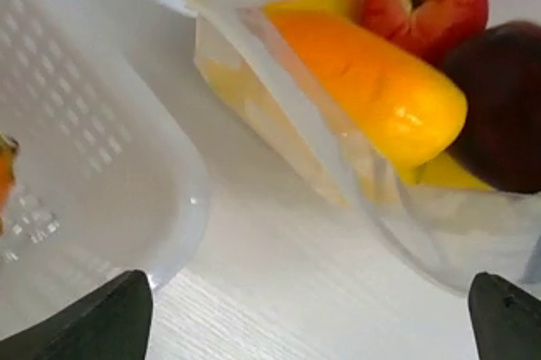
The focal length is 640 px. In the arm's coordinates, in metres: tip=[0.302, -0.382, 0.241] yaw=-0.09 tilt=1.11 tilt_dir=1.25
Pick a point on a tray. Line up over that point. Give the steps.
Tray: pixel (107, 129)
Going straight down, the gripper lands at: (147, 313)
Gap right in the image ≈ -0.037 m
Gap up in the image ≈ 0.072 m
Image right, in the arm's axes = (cos(yaw), sin(yaw)) = (cos(-0.09), sin(-0.09)) = (0.996, -0.090)
Image up, in the arm's axes = (-sin(yaw), cos(yaw)) = (0.090, 0.996)
Move = gap right · image right + gap up · image up = -0.037 · (0.996, -0.090) + 0.072 · (0.090, 0.996) = (-0.030, 0.075) m
Target = tip + move = (0.302, -0.382) + (-0.030, 0.075) = (0.272, -0.307) m
Distance to move = √((-0.030)² + 0.075²) = 0.081 m
Lined up before moving (within 0.02 m)? 0.081 ≥ 0.02, so no
